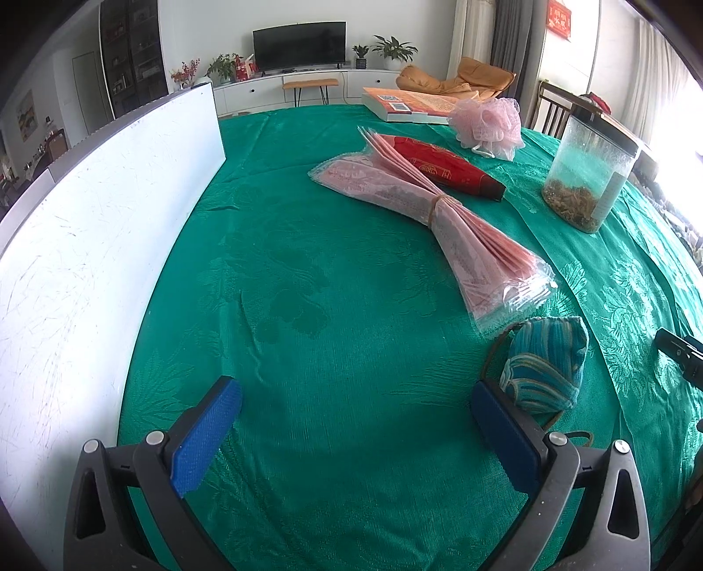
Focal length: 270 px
Prompt: So how far away from us is pixel (207,427) in this picture? Tell me briefly.
Response: Maybe 3.0 inches.

Prompt: So how far away from us is pixel (338,109) in this picture? Tell me briefly.
Response: Maybe 14.4 inches.

Prompt: So how far away from us is pixel (442,85) in this picture? Tell me briefly.
Response: Maybe 54.2 inches.

Prompt: So how far away from us is pixel (419,451) in this picture? Tell me briefly.
Response: Maybe 3.7 inches.

Prompt: So how far away from us is pixel (298,294) in this picture? Tell me briefly.
Response: Maybe 5.5 inches.

